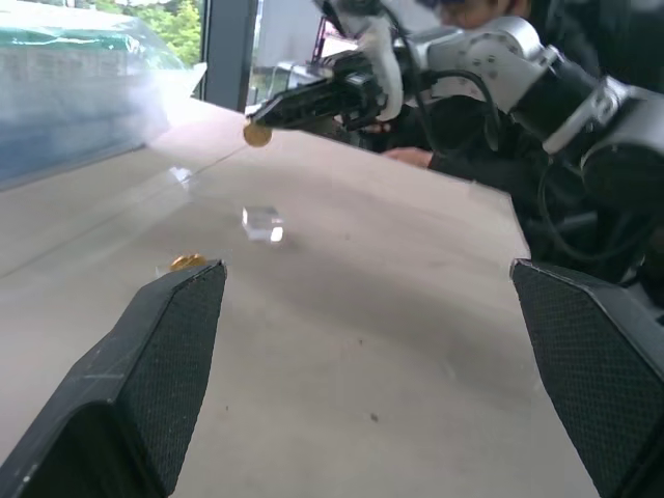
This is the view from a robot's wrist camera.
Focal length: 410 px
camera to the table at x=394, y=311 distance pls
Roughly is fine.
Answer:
31 cm, roughly.
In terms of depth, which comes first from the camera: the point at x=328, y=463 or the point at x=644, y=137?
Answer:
That's the point at x=328, y=463.
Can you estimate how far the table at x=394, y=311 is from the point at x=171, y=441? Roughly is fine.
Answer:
About 25 cm apart.
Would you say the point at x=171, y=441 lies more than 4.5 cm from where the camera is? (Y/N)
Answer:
Y.
